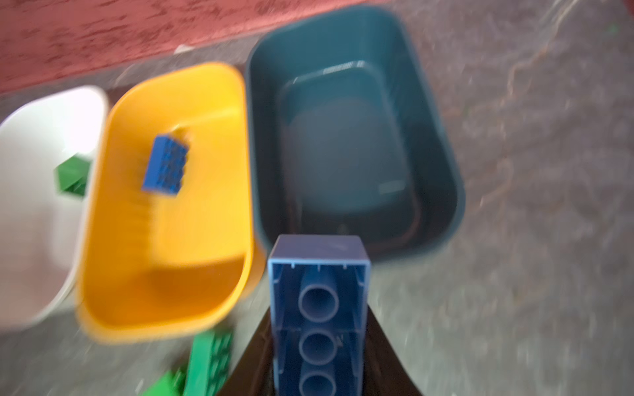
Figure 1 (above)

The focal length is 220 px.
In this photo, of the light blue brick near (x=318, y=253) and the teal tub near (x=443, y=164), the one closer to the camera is the light blue brick.
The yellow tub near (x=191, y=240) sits twenty-six centimetres from the camera.
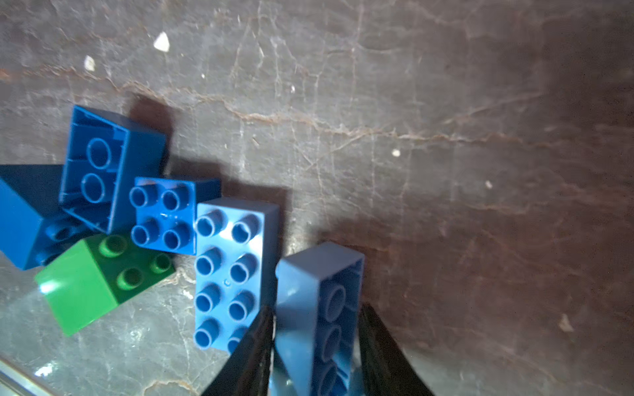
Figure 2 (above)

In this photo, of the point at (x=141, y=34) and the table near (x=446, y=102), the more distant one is the point at (x=141, y=34).
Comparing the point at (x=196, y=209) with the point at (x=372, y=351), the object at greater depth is the point at (x=196, y=209).
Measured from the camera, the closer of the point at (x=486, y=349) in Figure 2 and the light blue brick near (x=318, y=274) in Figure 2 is the light blue brick near (x=318, y=274) in Figure 2.
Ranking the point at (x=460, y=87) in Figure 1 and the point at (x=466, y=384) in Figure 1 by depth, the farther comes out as the point at (x=460, y=87) in Figure 1.
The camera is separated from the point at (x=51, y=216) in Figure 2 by ten centimetres.
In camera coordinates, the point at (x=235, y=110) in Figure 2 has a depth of eleven centimetres.
